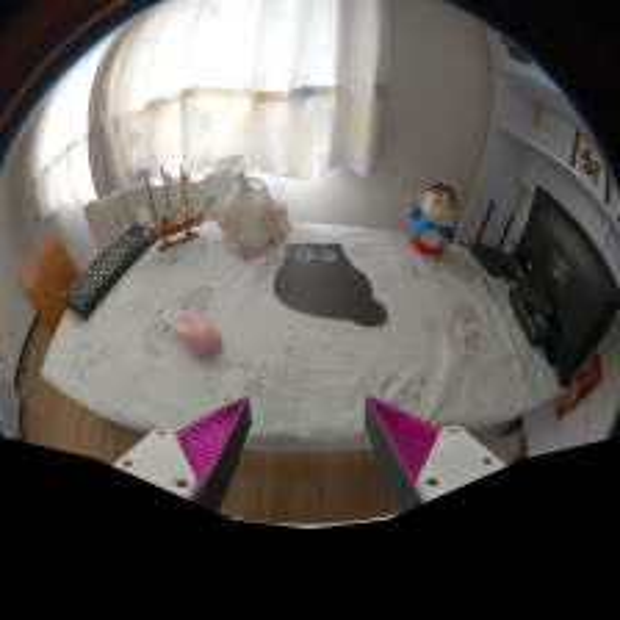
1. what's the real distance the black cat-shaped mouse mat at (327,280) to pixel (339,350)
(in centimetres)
Roughly 18.0 cm in a straight line.
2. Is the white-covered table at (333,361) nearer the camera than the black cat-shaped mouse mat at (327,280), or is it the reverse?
That's the white-covered table.
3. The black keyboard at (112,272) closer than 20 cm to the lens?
no
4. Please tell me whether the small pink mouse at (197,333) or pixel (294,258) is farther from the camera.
That would be pixel (294,258).
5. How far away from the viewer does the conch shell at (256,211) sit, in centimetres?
I'd estimate 52.0 cm.
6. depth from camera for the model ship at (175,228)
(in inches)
It's about 21.8 in away.
